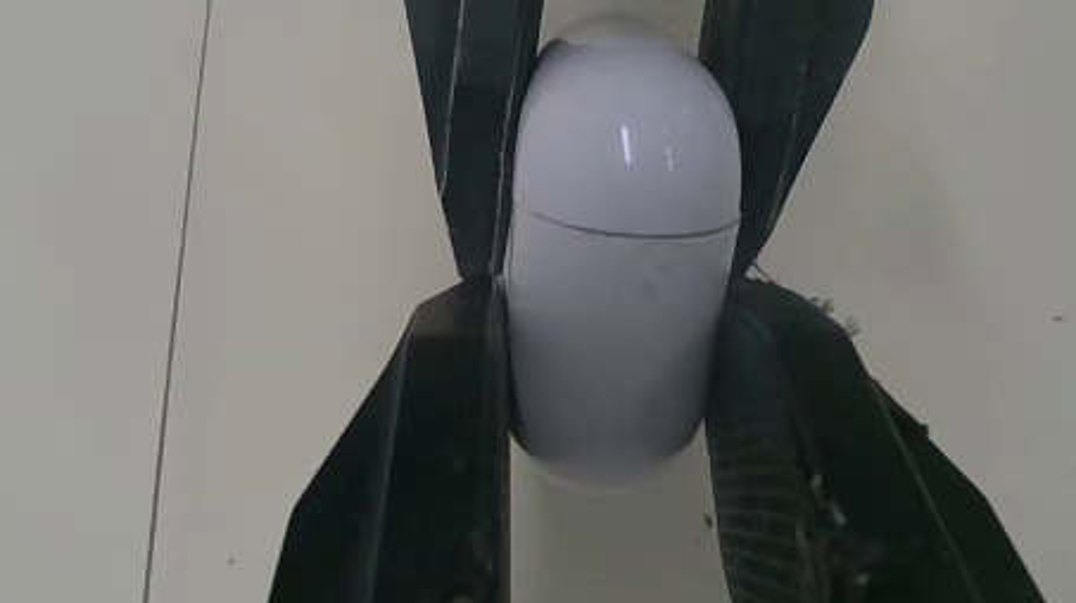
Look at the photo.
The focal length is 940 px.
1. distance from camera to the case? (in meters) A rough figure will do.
0.08
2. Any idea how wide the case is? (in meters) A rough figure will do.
0.02
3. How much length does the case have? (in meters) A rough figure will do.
0.04
